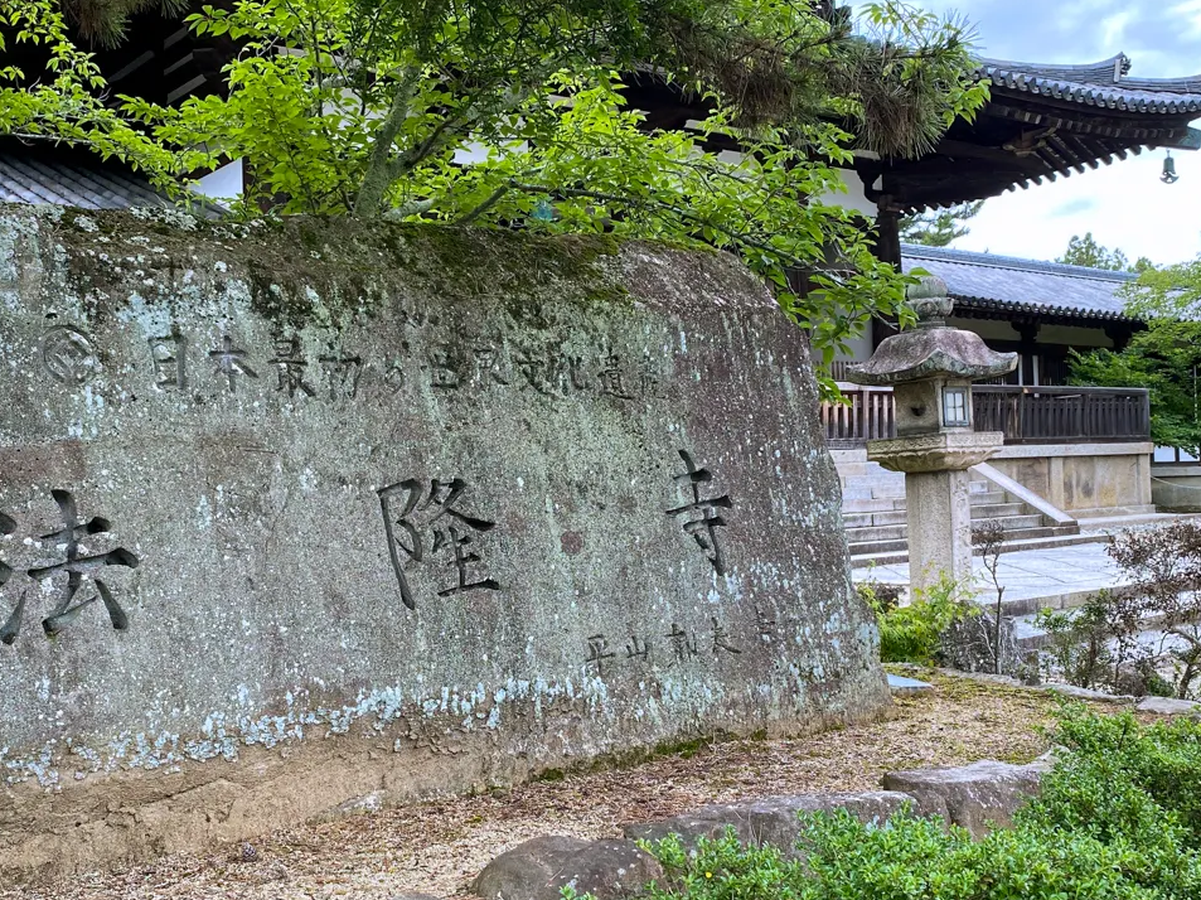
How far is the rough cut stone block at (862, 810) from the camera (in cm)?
360.4
